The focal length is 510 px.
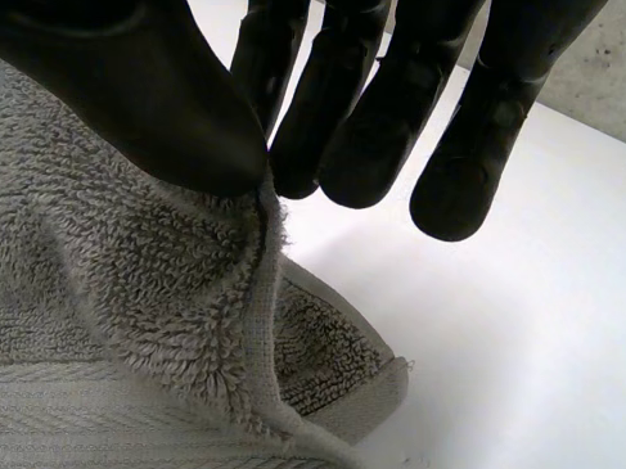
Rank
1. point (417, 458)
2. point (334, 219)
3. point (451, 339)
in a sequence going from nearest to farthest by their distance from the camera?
point (417, 458)
point (451, 339)
point (334, 219)

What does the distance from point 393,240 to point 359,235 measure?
0.064 ft

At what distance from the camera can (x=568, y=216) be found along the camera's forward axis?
360 mm

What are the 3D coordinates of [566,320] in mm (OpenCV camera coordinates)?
(127, 43, 259)

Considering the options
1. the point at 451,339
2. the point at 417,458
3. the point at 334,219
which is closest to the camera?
the point at 417,458

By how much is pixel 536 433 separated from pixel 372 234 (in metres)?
0.122

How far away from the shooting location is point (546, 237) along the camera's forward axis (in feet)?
1.065

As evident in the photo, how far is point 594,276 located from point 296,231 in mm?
177

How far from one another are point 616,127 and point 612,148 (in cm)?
5.7

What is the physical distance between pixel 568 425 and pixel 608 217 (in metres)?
0.232

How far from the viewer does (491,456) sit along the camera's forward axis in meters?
0.182

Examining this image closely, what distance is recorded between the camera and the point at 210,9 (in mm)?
592

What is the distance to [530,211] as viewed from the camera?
35.0 centimetres

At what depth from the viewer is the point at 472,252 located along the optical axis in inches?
11.25

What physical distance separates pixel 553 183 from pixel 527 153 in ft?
0.188

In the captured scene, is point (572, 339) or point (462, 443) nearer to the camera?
point (462, 443)

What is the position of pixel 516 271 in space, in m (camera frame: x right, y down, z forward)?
(0.111, 0.020, 0.281)

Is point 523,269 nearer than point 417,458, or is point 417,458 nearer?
point 417,458

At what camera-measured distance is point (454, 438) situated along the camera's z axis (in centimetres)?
18.5

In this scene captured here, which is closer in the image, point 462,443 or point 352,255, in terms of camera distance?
point 462,443

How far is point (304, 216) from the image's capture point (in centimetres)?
27.4

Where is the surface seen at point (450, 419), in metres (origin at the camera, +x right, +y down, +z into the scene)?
(0.051, 0.069, 0.191)

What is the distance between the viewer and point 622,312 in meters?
0.278
